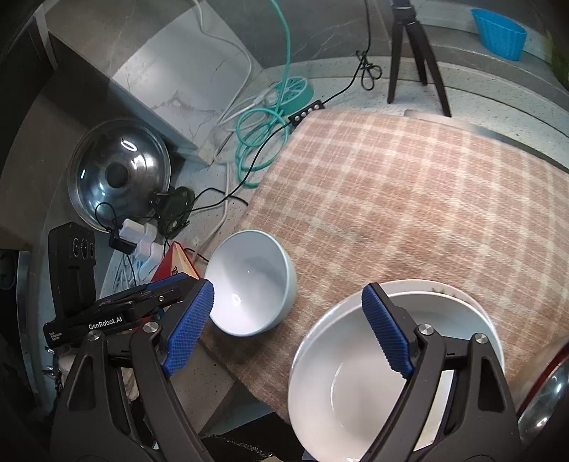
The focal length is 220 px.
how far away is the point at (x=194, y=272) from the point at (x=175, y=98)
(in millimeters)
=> 363 mm
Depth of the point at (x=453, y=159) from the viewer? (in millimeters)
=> 194 mm
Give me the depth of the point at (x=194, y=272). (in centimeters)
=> 35.6 cm
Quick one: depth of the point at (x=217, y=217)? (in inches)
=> 15.7 in
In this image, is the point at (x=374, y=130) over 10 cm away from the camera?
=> yes
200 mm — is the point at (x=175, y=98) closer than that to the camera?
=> no
